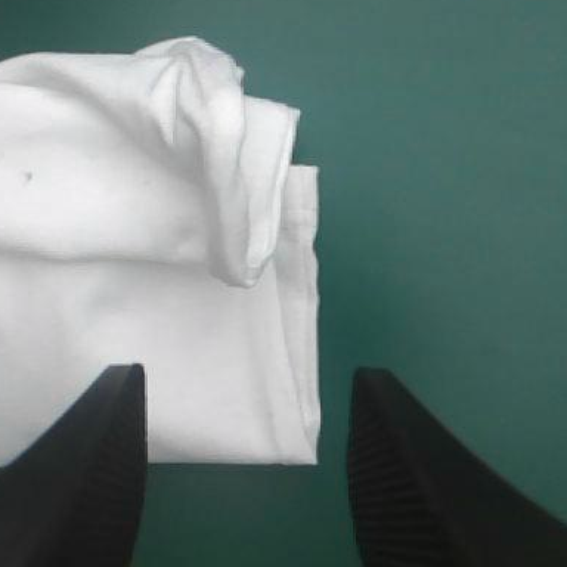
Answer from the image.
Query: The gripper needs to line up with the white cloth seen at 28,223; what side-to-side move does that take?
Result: Left: 6.6 centimetres.
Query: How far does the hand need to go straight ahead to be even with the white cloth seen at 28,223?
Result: 10.6 centimetres.
